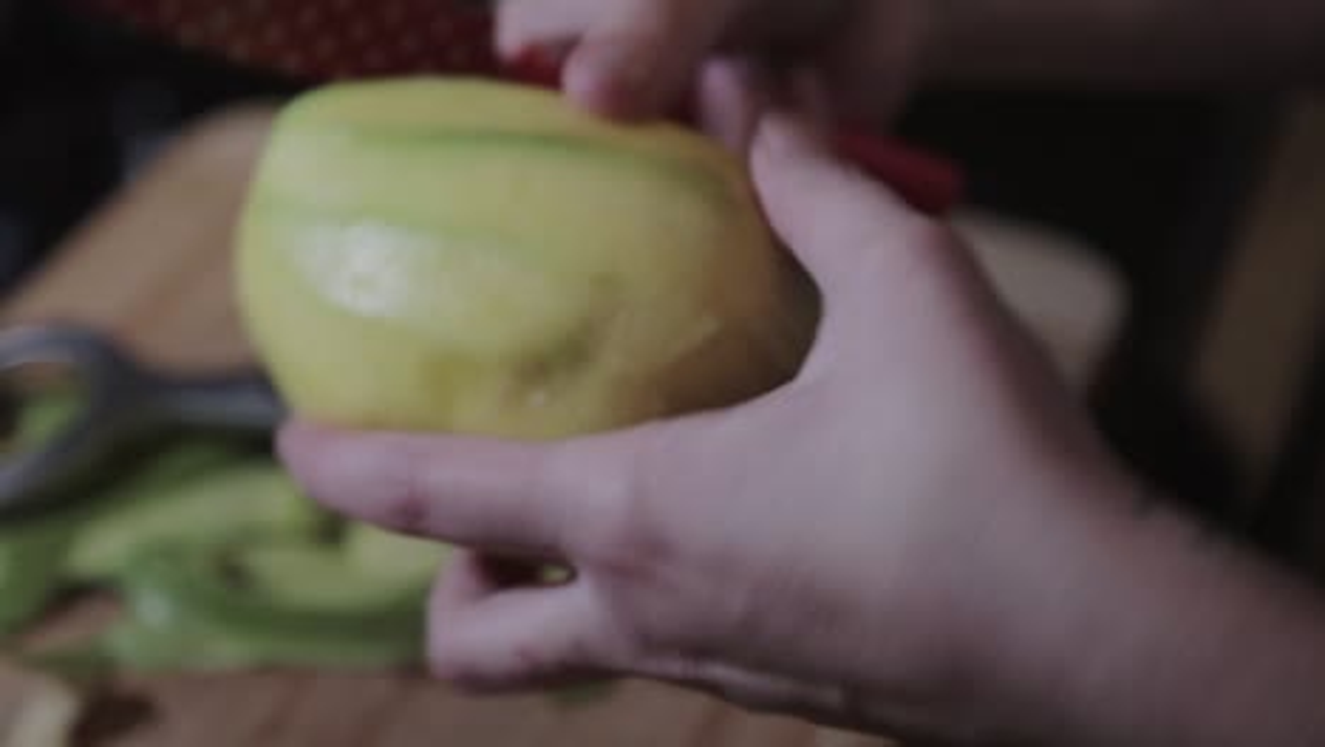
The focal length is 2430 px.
<question>Would a ruler show the peeled mango as wider than 100 mm? Write 1 for yes and 0 for no.</question>
<answer>0</answer>
<question>Measure longest side of the peeled mango. Tell me briefly.</question>
<answer>About 118 mm, I think.</answer>
<question>What is the distance between the camera and the peeled mango? Tell me briefly.</question>
<answer>I'd say 487 mm.</answer>
